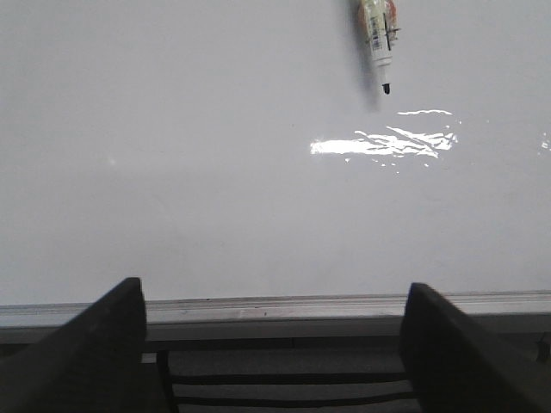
Looking at this frame, should the TCP go left to align with the marker near <379, 35>? Yes or no? -> No
The whiteboard near <214, 197> sits on which side of the fingers, left or right? -> From what I can see, left.
How far above or below the gripper's pointing line is the marker near <379, 35> in the wrist camera image? -> Nudge it 6.8 cm up.
How far forward, along the gripper's axis, is the marker near <379, 35> from the tips of the jaws? -> Still 24.0 cm.
